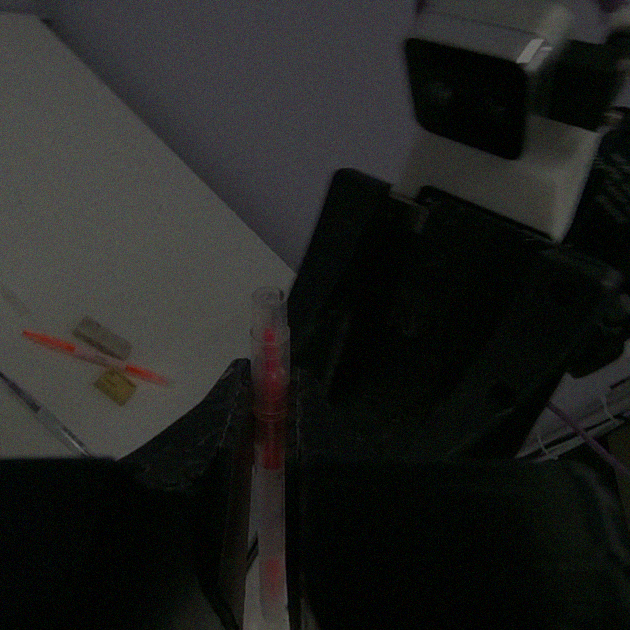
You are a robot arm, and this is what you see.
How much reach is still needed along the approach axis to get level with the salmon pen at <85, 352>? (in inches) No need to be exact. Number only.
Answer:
8
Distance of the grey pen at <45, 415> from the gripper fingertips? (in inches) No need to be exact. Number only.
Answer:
13
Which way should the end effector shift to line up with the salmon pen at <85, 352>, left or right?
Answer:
left
